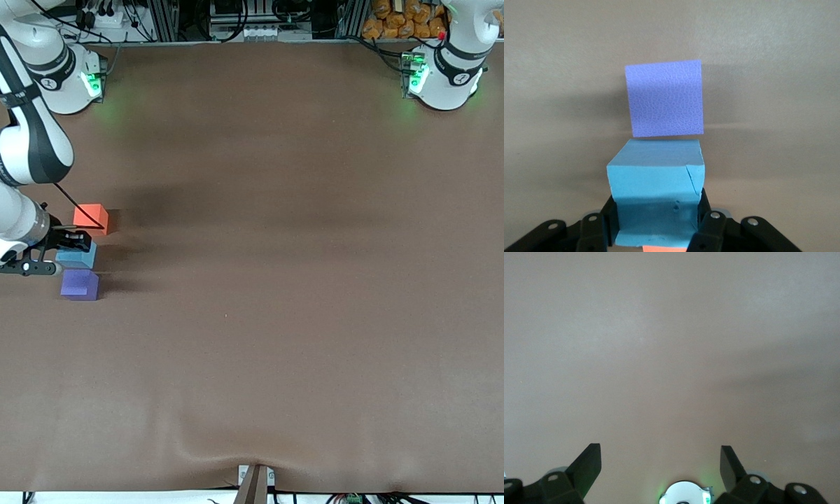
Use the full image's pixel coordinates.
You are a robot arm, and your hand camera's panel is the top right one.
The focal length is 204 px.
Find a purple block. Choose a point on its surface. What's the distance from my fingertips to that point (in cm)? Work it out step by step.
Where the fingertips would meet: at (660, 200), depth ~ 16.4 cm
Purple block: at (664, 97), depth ~ 15.7 cm
Ahead = object depth - fingertip depth = 15.7 - 16.4 = -0.7 cm
Right of the fingertips ~ 0.4 cm
Down from the fingertips ~ -8.2 cm
Straight-line distance = sqrt(ahead**2 + right**2 + down**2) = sqrt((-0.7)**2 + 0.4**2 + (-8.2)**2) = 8.2 cm
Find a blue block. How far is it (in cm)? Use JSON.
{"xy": [657, 186], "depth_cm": 12.4}
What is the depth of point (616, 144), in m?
0.237
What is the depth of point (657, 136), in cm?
20.4
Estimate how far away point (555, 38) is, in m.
0.212
